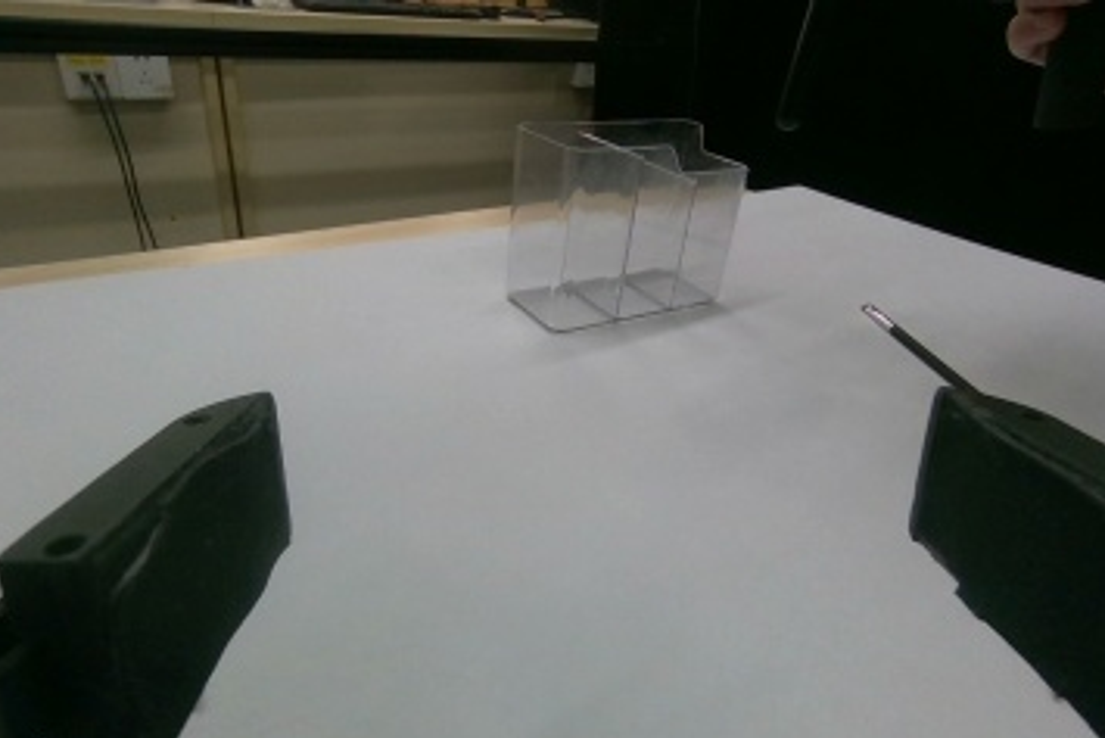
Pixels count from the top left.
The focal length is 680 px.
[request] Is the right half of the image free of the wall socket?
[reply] yes
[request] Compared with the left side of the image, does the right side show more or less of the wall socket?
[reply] less
